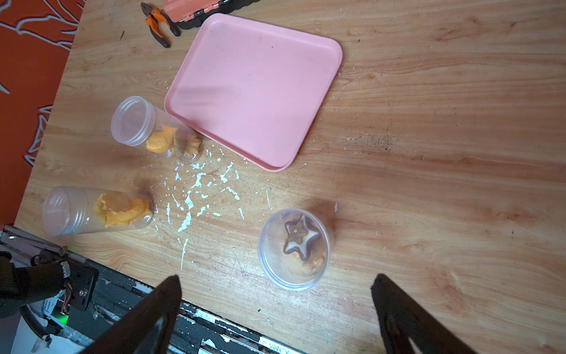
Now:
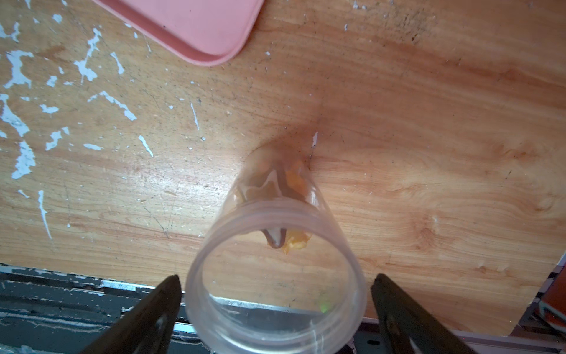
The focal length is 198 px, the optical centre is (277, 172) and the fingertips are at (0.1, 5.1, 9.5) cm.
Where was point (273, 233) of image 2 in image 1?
[301, 248]
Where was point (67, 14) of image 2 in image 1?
[222, 157]
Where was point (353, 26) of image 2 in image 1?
[349, 147]
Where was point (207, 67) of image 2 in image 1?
[275, 172]
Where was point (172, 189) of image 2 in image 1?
[250, 240]
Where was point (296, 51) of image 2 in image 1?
[319, 161]
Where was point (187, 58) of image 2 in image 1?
[266, 169]
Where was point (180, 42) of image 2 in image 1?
[264, 163]
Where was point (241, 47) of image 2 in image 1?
[291, 162]
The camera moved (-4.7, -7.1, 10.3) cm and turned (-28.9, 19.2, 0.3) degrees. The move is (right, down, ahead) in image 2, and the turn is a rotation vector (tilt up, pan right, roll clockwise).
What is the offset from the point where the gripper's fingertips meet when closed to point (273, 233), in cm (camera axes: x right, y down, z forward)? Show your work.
Same point in image 1: (301, 248)
Lens distortion: small
With the camera's turn undone = (301, 248) rotated by (28.9, -19.2, -0.3) degrees = (233, 144)
Disparity in y = 144 - 233 = -89 px
Pixels from centre = 144 - 172 = -28 px
Depth = (focal length × move down - pixels from centre × move ahead) / disparity = (198 × (-7.1) - (-28) × 10.3) / (-89) = (-1405.8 - (-288.4)) / (-89) = -1117.4 / (-89) = 12.6 cm
Right of the camera ≈ -0.2 cm
Down from the camera ≈ 3.6 cm
From the fingertips = (right, down, depth) - fingertips = (-0.2, 3.6, 12.6) - (0.1, 5.1, 9.5) = (-0.3, -1.5, 3.1) cm
Is that point where the fingertips would close? no
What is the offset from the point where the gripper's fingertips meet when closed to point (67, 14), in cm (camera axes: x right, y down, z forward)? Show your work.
Same point in image 1: (222, 157)
Lens distortion: small
With the camera's turn undone = (222, 157) rotated by (28.9, -19.2, -0.3) degrees = (115, 26)
Disparity in x = 115 - 67 = 48 px
Pixels from centre = 115 - 277 = -162 px
Depth = (focal length × move right - pixels from centre × move ahead) / disparity = (198 × (-4.7) - (-162) × 10.3) / 48 = (-930.6 - (-1668.6)) / 48 = 738 / 48 = 15.4 cm
Right of the camera ≈ -16.4 cm
Down from the camera ≈ -11.5 cm
From the fingertips = (right, down, depth) - fingertips = (-16.4, -11.5, 15.4) - (0.1, 5.1, 9.5) = (-16.5, -16.6, 5.9) cm
Is that point where the fingertips would close? no
